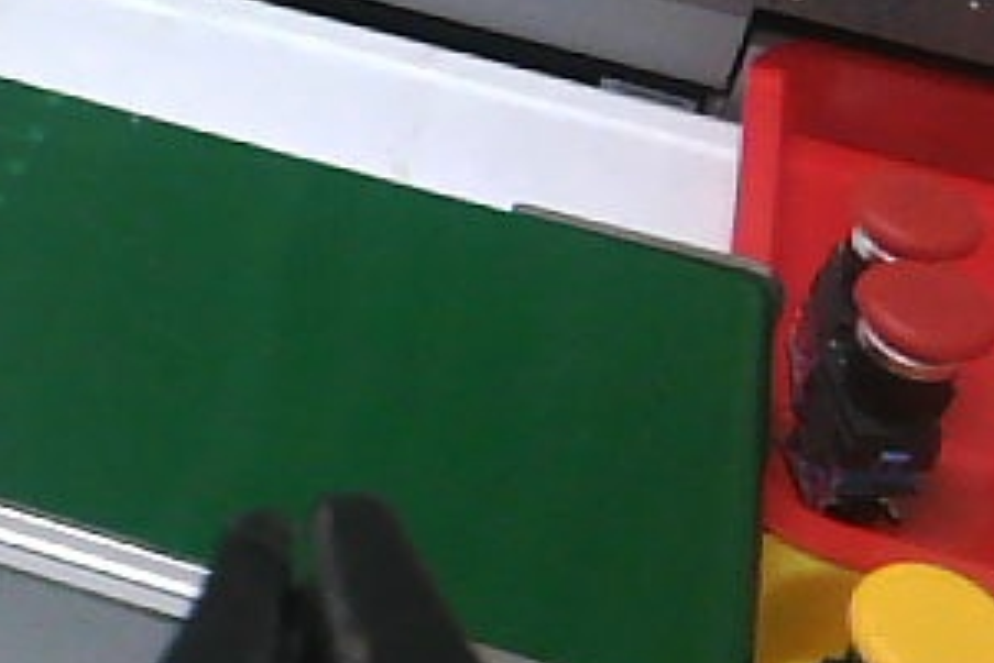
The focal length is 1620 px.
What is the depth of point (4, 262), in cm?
42.8
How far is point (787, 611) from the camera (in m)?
0.435
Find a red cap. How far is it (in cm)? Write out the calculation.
Location: (919, 219)
Edges: (853, 216), (979, 216)
Size in pixels = 979 - 853 = 126 px
Actual size ≈ 3.7 cm
Depth = focal length × actual size / size in pixels = 1620 × 3.7 / 126 = 47.6 cm
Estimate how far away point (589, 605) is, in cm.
36.8
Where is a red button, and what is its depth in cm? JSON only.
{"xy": [926, 311], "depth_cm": 44.2}
